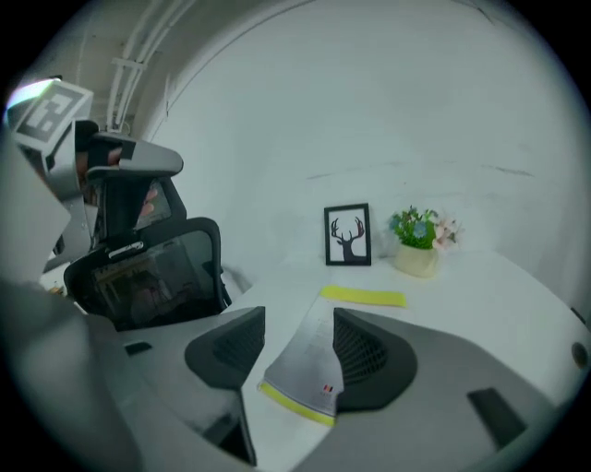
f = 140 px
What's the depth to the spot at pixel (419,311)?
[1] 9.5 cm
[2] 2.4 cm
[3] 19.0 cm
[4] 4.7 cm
[3] 19.0 cm
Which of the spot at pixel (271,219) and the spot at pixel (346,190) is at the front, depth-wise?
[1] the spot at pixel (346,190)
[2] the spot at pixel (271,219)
[1] the spot at pixel (346,190)
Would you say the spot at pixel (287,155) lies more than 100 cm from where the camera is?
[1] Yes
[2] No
[2] No
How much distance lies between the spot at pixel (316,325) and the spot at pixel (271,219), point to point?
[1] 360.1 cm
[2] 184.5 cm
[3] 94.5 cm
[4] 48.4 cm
[4] 48.4 cm
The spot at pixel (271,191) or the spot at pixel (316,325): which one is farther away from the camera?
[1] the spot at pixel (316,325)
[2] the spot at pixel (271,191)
[2] the spot at pixel (271,191)
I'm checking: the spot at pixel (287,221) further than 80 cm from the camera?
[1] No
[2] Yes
[1] No
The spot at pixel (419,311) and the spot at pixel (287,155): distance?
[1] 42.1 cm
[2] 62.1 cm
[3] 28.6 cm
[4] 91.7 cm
[2] 62.1 cm
